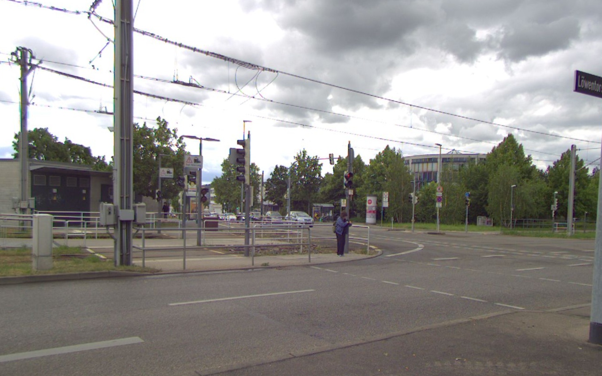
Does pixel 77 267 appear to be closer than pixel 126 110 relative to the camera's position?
Yes

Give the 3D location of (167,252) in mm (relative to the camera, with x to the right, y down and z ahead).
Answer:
(-4391, 2030, 14834)

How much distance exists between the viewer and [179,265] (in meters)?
11.2

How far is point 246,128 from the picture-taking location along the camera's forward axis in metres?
15.2

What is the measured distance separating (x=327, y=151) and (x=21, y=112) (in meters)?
26.2

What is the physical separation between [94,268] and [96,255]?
322 centimetres

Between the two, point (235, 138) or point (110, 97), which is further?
point (235, 138)

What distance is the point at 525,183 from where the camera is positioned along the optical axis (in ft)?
199

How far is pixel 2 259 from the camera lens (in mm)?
10934

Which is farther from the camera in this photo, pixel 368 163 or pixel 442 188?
pixel 368 163

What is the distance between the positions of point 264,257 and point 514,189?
170 ft

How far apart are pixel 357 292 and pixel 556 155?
73091 millimetres

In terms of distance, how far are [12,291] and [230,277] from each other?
13.5ft

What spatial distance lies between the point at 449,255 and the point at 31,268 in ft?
42.4

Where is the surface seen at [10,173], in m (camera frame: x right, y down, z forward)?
(-16.76, -0.81, 25.81)

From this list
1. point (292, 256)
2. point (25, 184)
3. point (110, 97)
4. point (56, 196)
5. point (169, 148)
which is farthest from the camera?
point (169, 148)

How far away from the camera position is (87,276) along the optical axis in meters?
9.24

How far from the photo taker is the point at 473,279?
34.4 feet

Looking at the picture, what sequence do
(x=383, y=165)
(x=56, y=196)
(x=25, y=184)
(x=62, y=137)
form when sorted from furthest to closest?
1. (x=383, y=165)
2. (x=62, y=137)
3. (x=56, y=196)
4. (x=25, y=184)

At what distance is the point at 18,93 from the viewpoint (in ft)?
70.0

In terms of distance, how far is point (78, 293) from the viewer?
24.7 feet

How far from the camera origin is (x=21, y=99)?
70.3 feet

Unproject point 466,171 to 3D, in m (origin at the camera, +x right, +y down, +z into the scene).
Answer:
(23.49, -2.14, 68.33)
